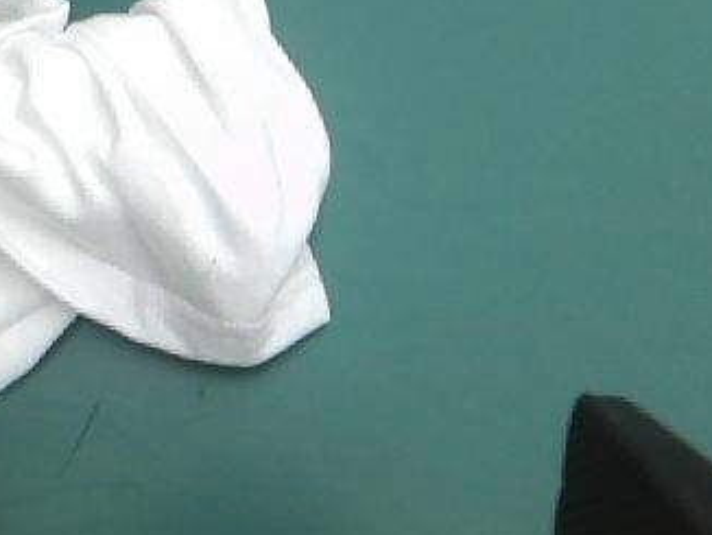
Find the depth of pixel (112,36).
approx. 375 millimeters
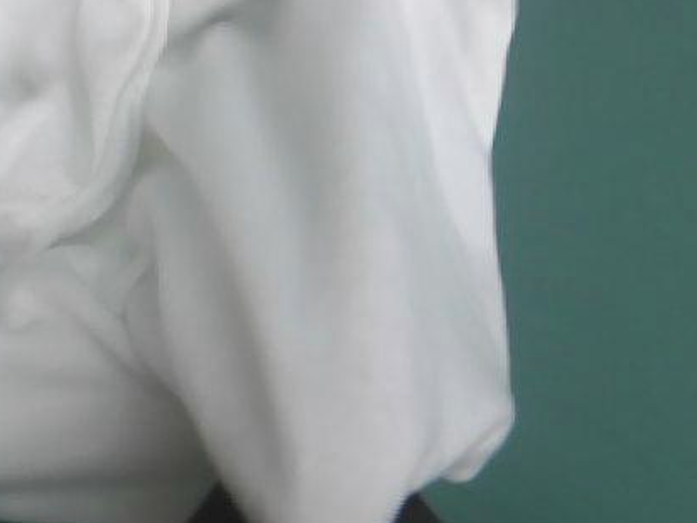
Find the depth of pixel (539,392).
approx. 237 millimeters
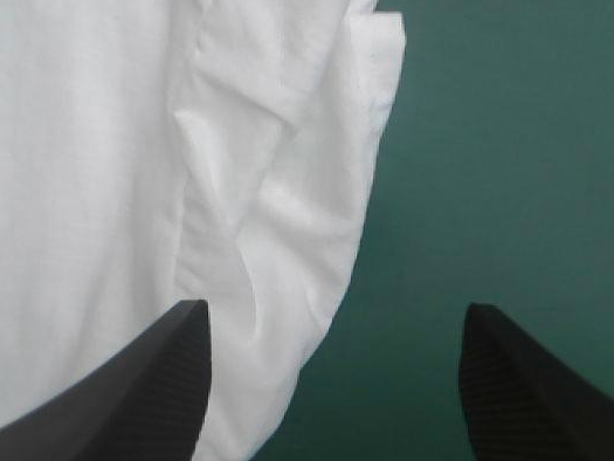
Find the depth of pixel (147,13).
approx. 215 millimeters
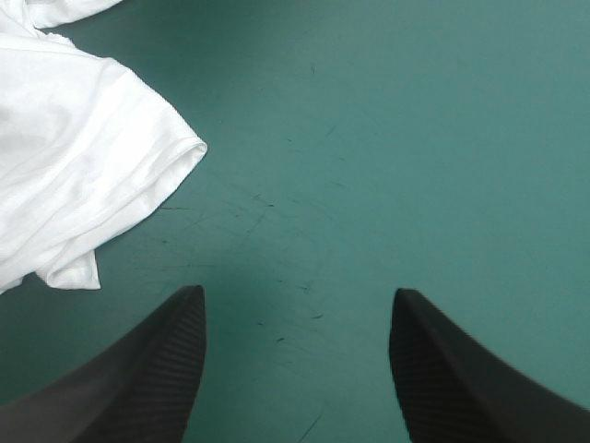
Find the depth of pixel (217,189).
approx. 347 millimeters
